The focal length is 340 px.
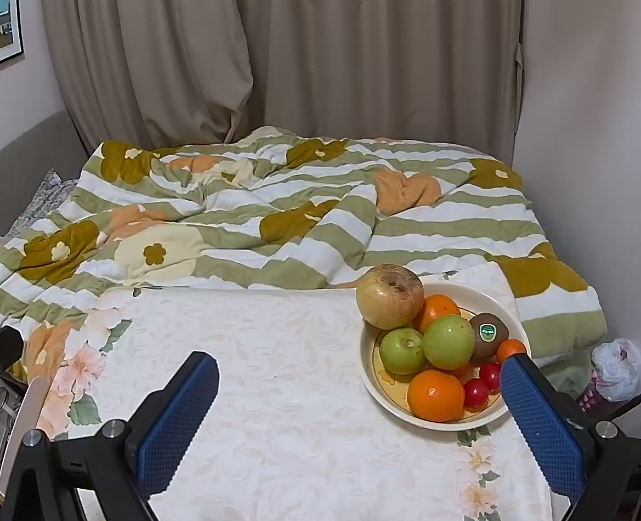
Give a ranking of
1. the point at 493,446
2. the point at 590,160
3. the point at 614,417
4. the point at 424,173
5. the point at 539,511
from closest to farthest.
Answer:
the point at 539,511, the point at 493,446, the point at 614,417, the point at 590,160, the point at 424,173

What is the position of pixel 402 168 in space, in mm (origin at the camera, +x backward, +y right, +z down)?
(-1081, 271, -310)

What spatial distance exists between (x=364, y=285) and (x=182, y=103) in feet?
4.34

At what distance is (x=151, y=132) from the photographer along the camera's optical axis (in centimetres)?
135.3

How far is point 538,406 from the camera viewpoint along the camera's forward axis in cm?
7.4

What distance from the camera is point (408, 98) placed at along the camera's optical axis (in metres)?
1.29

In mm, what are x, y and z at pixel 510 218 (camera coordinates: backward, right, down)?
(-815, 519, -117)

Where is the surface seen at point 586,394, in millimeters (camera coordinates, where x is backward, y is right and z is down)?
(-592, 651, 338)

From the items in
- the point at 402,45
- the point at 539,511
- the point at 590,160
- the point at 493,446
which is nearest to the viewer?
the point at 539,511

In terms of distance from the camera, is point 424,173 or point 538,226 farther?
point 424,173

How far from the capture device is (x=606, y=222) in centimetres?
64.9

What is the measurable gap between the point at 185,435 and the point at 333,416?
0.28 meters

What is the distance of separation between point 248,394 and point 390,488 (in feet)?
0.61

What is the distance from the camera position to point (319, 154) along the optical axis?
1.23 m

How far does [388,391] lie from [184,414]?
11.46 inches

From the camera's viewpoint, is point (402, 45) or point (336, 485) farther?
point (402, 45)

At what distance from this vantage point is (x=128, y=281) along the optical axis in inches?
32.05

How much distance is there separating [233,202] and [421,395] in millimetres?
829

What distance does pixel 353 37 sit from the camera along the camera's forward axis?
3.766 ft

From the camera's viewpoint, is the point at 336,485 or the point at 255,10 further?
the point at 255,10

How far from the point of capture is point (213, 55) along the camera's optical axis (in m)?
1.12

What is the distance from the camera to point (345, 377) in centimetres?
36.4

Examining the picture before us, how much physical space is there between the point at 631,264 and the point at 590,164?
12.61 inches
